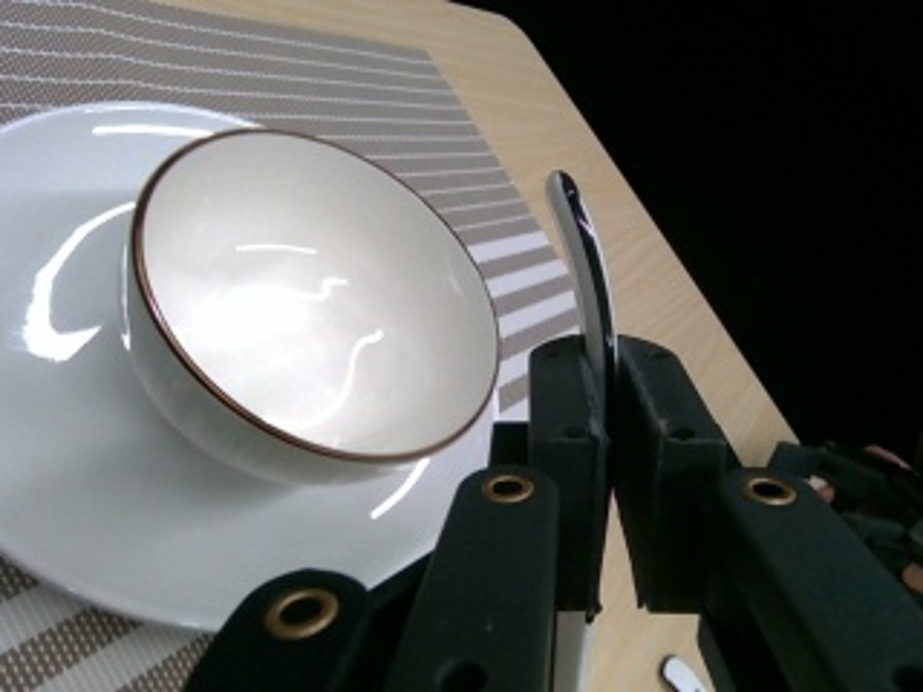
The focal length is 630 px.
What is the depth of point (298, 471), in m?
0.166
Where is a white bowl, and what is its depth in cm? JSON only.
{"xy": [379, 321], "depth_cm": 23.2}
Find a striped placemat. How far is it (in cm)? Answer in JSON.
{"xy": [30, 56], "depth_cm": 23.1}
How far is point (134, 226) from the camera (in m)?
0.153
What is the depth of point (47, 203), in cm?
20.1
